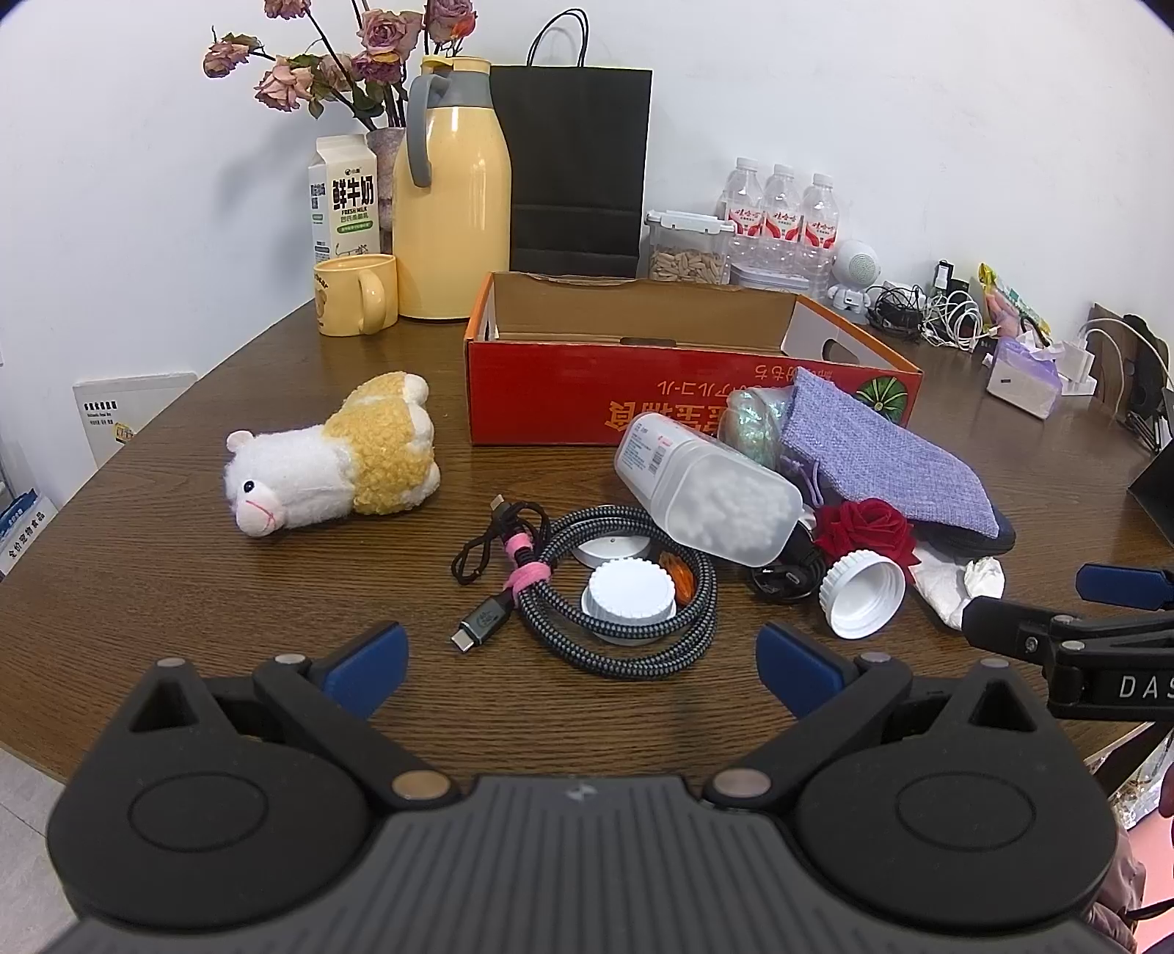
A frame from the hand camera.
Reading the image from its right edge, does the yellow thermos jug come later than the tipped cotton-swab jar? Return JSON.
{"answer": "yes"}
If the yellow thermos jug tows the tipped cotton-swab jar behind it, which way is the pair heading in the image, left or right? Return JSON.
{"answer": "left"}
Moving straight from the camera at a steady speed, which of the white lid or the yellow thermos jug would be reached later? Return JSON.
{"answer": "the yellow thermos jug"}
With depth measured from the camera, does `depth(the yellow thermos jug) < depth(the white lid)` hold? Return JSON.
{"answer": "no"}
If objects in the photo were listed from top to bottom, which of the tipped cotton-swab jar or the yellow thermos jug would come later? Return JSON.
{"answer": "the tipped cotton-swab jar"}
